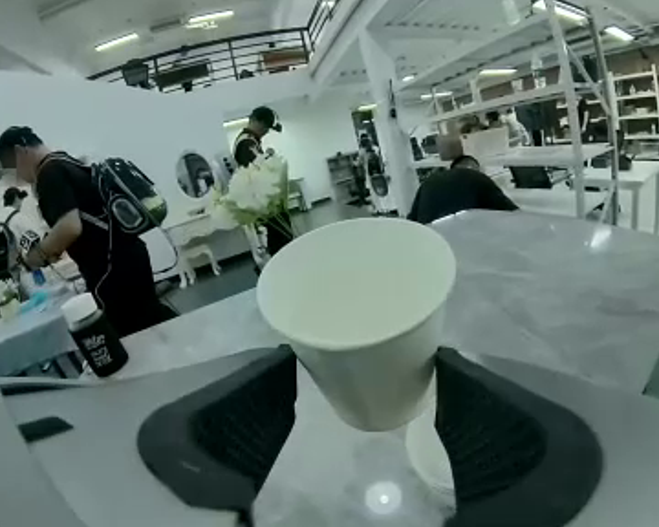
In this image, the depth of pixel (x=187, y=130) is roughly 9.9 feet.
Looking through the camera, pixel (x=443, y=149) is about 7.4 feet away.
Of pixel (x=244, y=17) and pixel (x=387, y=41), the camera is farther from pixel (x=244, y=17).
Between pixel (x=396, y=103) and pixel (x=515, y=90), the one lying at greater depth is pixel (x=396, y=103).
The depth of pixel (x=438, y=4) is 7.4 feet.
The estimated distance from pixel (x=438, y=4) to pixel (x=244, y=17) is 11.8 feet.
